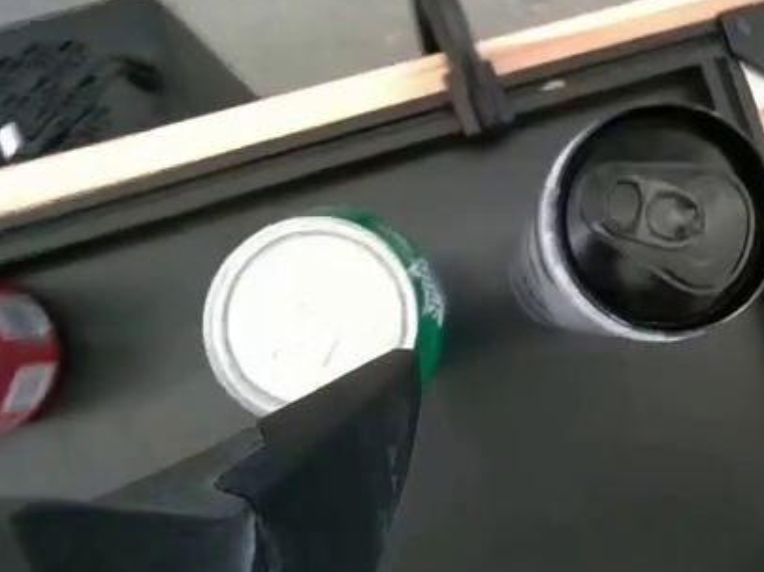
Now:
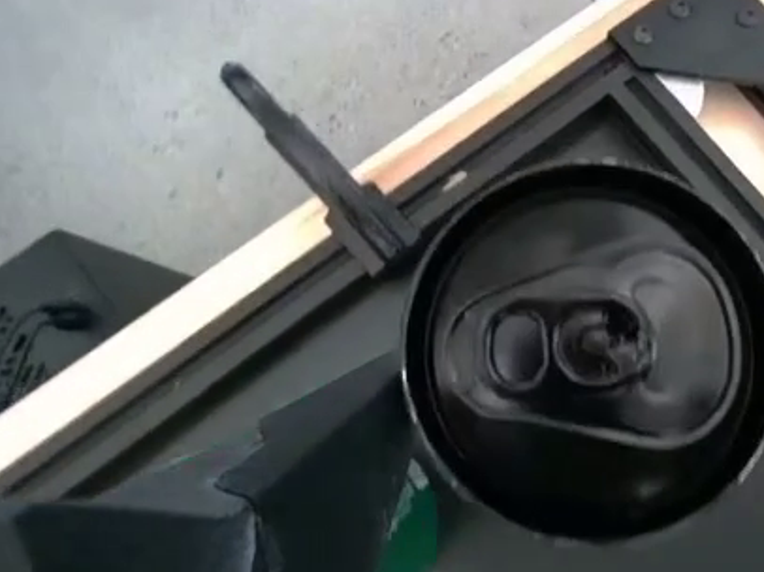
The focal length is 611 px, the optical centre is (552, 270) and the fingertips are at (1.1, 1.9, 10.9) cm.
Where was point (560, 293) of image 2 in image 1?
[660, 180]
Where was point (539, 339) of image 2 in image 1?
[637, 205]
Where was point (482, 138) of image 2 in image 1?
[586, 60]
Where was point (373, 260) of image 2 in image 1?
[472, 124]
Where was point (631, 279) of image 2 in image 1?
[702, 189]
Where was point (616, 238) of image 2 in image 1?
[702, 162]
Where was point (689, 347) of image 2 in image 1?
[720, 242]
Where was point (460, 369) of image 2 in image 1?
[586, 202]
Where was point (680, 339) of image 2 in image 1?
[717, 236]
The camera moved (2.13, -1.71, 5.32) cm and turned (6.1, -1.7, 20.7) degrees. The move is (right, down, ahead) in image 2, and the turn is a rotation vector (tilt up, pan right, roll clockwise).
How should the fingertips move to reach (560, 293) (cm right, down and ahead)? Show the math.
Same point in image 1: (660, 180)
Lens distortion: small
Without the rotation = (660, 180) rotated by (-6.1, 1.7, -20.7) degrees = (650, 209)
Disparity in x = 650 - 560 = 90 px
Pixels from centre = 650 - 552 = 98 px
Depth = (focal length × move right - pixels from centre × move ahead) / disparity = (611 × 2.13 - 98 × 5.32) / 90 = (1301.43 - 521.36) / 90 = 780.07 / 90 = 8.7 cm
Right of the camera = (x - centre x) × depth / focal length = (560 - 552) × 8.7 / 611 = 0.1 cm
Down from the camera = (y - centre y) × depth / focal length = (293 - 270) × 8.7 / 611 = 0.3 cm
From the fingertips = (right, down, depth) - fingertips = (0.1, 0.3, 8.7) - (1.1, 1.9, 10.9) = (-1.0, -1.6, -2.2) cm
Would the fingertips close on that exact spot? no
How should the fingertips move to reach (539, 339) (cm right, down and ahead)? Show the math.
Same point in image 1: (637, 205)
Lens distortion: small
Without the rotation = (637, 205) rotated by (-6.1, 1.7, -20.7) degrees = (638, 240)
Disparity in x = 638 - 539 = 99 px
Pixels from centre = 638 - 552 = 86 px
Depth = (focal length × move right - pixels from centre × move ahead) / disparity = (611 × 2.13 - 86 × 5.32) / 99 = (1301.43 - 457.52) / 99 = 843.91 / 99 = 8.5 cm
Right of the camera = (x - centre x) × depth / focal length = (539 - 552) × 8.5 / 611 = -0.2 cm
Down from the camera = (y - centre y) × depth / focal length = (339 - 270) × 8.5 / 611 = 1.0 cm
From the fingertips = (right, down, depth) - fingertips = (-0.2, 1.0, 8.5) - (1.1, 1.9, 10.9) = (-1.3, -0.9, -2.4) cm
Would the fingertips close on that exact spot? maybe
